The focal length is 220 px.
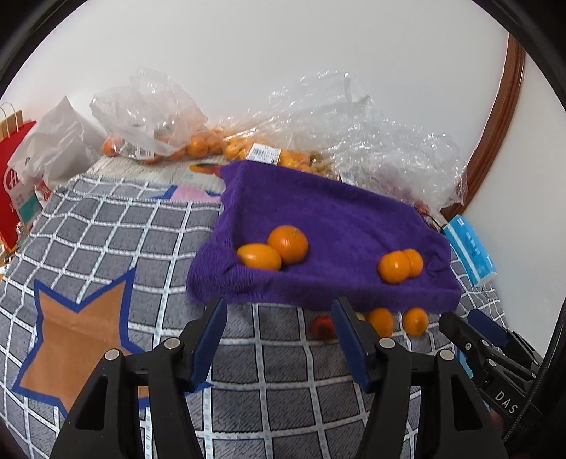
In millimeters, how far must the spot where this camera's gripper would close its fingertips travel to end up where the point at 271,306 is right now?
65

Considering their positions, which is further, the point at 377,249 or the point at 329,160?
the point at 329,160

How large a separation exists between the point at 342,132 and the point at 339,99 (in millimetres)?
66

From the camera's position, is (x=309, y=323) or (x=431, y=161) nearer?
(x=309, y=323)

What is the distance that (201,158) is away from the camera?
1.166 feet

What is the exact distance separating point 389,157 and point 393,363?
38.0 centimetres

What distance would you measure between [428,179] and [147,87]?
491 mm

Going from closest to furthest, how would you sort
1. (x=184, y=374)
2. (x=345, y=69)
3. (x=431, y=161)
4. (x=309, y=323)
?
(x=184, y=374)
(x=309, y=323)
(x=431, y=161)
(x=345, y=69)

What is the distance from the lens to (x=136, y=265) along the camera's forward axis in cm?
17.7

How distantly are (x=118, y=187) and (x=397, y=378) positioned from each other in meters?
0.342

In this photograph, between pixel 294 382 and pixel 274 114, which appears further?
pixel 274 114

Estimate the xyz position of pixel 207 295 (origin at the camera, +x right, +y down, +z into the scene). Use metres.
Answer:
(-0.058, 0.040, 0.164)

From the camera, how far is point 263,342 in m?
0.163

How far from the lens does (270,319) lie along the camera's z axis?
0.595 feet

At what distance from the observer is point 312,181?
32.9cm

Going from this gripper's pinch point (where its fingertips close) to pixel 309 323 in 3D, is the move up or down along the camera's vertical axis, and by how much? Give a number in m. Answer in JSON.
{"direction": "down", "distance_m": 0.037}

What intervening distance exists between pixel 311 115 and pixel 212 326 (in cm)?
38.7

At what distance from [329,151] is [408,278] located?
26.0 centimetres

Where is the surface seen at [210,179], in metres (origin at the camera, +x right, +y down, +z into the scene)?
(-0.105, -0.101, 0.309)

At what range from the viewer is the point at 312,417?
12.5cm

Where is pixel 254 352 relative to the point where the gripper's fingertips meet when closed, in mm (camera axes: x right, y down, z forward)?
(-19, 49, 24)

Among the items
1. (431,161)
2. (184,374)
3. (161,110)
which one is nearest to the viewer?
(184,374)

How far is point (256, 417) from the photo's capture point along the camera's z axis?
0.116 m

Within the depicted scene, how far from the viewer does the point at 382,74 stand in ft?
1.069

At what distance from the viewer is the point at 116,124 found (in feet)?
0.574

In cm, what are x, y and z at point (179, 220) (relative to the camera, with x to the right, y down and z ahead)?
(-11.6, -2.9, 23.4)

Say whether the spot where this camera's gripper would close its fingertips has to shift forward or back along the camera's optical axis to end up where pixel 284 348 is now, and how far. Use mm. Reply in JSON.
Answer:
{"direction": "forward", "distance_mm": 33}
